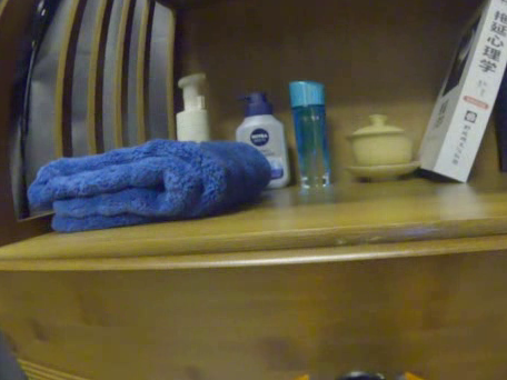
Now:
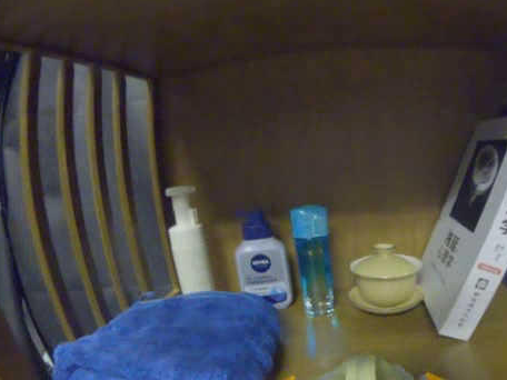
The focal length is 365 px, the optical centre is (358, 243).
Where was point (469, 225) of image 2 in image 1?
[455, 84]
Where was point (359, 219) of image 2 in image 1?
[358, 109]
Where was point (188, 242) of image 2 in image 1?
[192, 121]
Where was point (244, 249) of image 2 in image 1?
[244, 125]
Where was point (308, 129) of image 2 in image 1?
[311, 41]
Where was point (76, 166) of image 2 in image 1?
[106, 48]
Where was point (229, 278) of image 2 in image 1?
hidden
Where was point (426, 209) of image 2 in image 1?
[422, 102]
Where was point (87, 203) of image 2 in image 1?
[109, 78]
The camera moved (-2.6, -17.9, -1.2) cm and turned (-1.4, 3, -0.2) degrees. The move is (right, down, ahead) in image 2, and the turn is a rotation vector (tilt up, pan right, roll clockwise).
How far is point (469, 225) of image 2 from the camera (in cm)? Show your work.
Match in image 1: (455, 84)
Lens distortion: too large to triangulate
Estimated depth ≈ 35.6 cm
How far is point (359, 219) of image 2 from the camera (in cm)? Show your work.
Match in image 1: (358, 109)
Lens distortion: too large to triangulate
Estimated depth ≈ 48.1 cm
